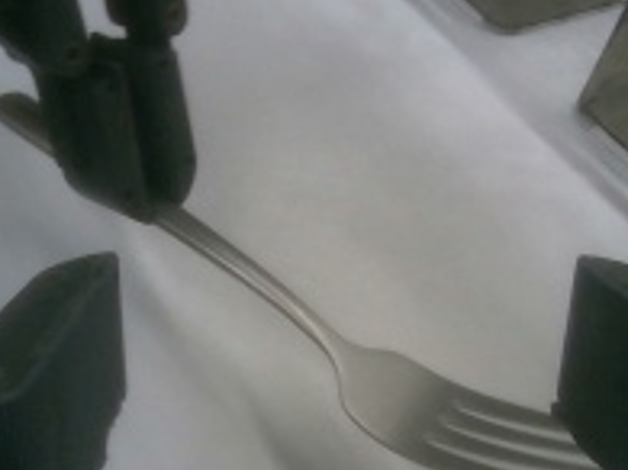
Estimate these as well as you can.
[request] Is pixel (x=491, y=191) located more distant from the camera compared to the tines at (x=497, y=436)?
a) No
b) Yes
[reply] b
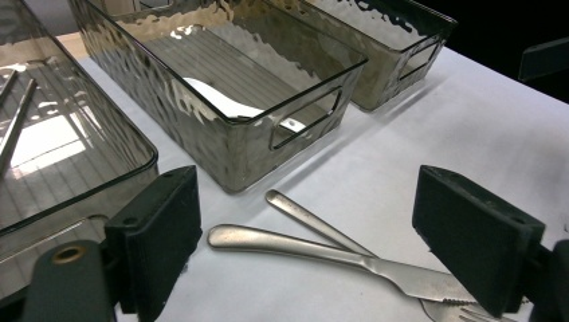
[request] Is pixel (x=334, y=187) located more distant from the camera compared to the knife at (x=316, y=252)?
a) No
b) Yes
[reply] b
